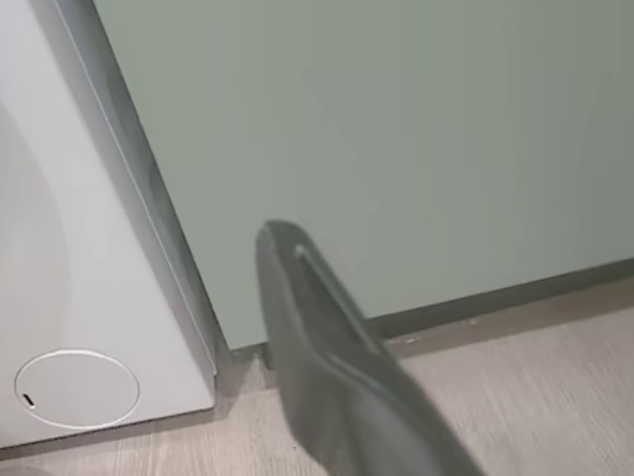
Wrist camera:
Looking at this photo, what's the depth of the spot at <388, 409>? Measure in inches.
3.2
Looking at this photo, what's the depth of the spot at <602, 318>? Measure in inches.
30.0
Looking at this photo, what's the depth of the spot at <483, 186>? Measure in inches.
24.0
